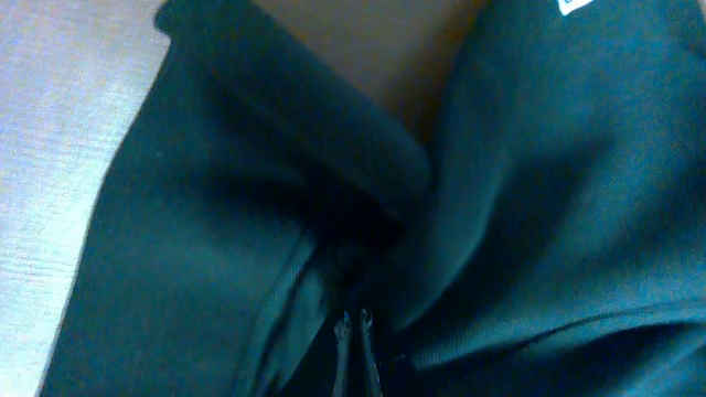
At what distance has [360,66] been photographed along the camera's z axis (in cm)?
11.3

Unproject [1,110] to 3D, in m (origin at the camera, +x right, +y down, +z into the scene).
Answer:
(-0.099, -0.025, 0.100)

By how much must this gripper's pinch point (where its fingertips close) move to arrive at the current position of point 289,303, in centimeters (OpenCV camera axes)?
(-2.4, 0.5, 3.7)

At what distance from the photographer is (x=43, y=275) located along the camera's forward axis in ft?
0.386

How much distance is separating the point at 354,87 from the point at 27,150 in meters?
0.099

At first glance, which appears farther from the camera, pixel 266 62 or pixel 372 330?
pixel 266 62

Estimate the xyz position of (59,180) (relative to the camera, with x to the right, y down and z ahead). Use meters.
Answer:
(-0.091, -0.006, 0.108)

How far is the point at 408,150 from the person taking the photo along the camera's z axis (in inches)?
4.74

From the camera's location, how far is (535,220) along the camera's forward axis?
0.139 m

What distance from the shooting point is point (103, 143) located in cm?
10.7

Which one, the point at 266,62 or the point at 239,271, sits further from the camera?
the point at 239,271

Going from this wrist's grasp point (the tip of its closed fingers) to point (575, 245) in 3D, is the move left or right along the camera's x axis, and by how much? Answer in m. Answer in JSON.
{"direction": "right", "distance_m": 0.088}

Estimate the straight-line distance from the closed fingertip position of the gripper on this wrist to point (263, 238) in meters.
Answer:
0.047

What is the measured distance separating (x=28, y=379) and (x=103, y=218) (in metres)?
0.073

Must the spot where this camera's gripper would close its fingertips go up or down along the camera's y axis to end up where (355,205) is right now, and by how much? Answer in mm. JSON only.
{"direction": "up", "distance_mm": 31}

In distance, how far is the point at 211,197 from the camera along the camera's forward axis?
0.117 metres

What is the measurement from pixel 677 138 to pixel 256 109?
158 mm

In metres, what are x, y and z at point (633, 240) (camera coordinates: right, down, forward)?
(0.113, 0.017, 0.144)

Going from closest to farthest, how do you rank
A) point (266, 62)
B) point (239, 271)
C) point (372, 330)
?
1. point (372, 330)
2. point (266, 62)
3. point (239, 271)

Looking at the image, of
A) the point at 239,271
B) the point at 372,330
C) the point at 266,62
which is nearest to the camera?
the point at 372,330

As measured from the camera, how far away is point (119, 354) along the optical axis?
0.432 feet

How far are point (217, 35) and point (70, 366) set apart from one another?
0.130 m

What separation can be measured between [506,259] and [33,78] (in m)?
0.165

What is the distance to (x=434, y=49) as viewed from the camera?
0.376ft

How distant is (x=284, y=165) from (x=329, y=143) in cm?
1.7

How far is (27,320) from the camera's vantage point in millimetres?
122
